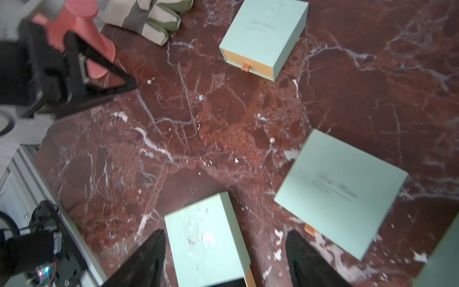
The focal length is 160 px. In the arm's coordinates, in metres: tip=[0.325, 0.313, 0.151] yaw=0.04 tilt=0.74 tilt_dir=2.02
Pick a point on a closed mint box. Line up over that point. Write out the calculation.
Closed mint box: at (340, 193)
Where the gripper would land: (259, 204)
Gap right in the picture ~ 0.089 m
Gap up in the picture ~ 0.018 m
Picture right, in the arm's axes = (cos(yaw), sin(yaw)) = (cos(0.04), sin(0.04)) = (0.999, 0.040)
Picture up, in the arm's axes = (-sin(yaw), cos(yaw)) = (-0.040, 0.999)
Move = gap right * picture right + gap up * picture up = 0.089 * (0.999, 0.040) + 0.018 * (-0.040, 0.999) = (0.088, 0.022) m
Target = tip + move = (0.325, 0.313) + (0.088, 0.022) = (0.413, 0.335) m
Distance to move = sqrt(0.088**2 + 0.022**2) = 0.091 m
Lined up to begin with (within 0.02 m)? 0.091 >= 0.02, so no
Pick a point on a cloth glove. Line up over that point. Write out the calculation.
Cloth glove: at (149, 20)
Where the gripper would land: (259, 204)
Gap right in the picture ~ -0.220 m
Gap up in the picture ~ 0.347 m
Picture right, in the arm's axes = (cos(yaw), sin(yaw)) = (cos(0.04), sin(0.04)) = (0.999, 0.040)
Picture up, in the arm's axes = (-sin(yaw), cos(yaw)) = (-0.040, 0.999)
Move = gap right * picture right + gap up * picture up = -0.220 * (0.999, 0.040) + 0.347 * (-0.040, 0.999) = (-0.234, 0.338) m
Target = tip + move = (0.325, 0.313) + (-0.234, 0.338) = (0.091, 0.651) m
Distance to move = sqrt((-0.234)**2 + 0.338**2) = 0.411 m
Lined up to begin with (within 0.02 m)? 0.411 >= 0.02, so no
